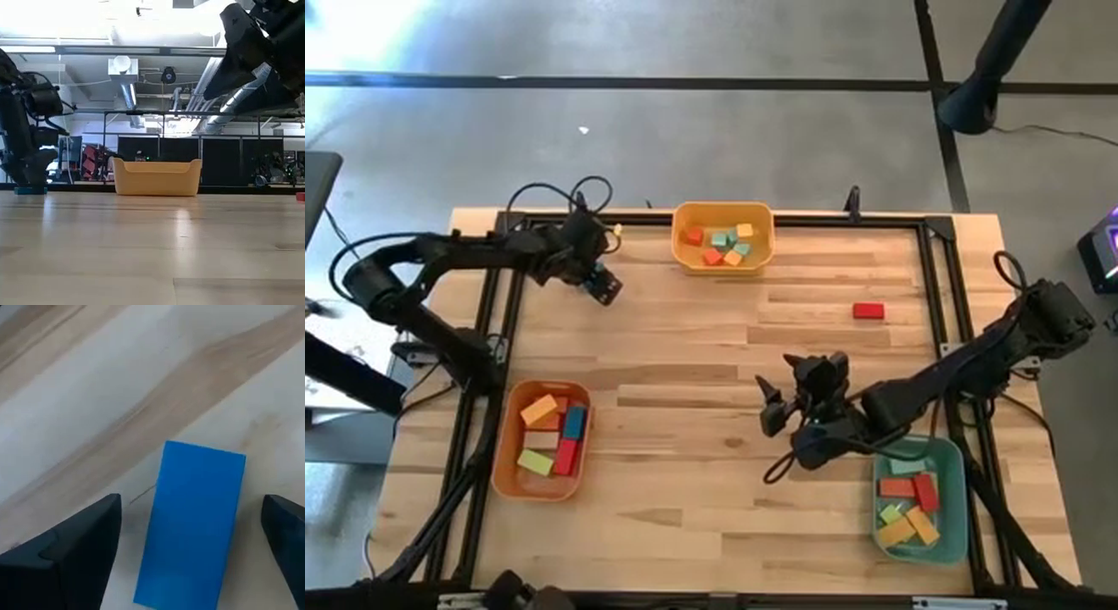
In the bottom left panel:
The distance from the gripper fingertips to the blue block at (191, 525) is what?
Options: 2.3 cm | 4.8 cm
2.3 cm

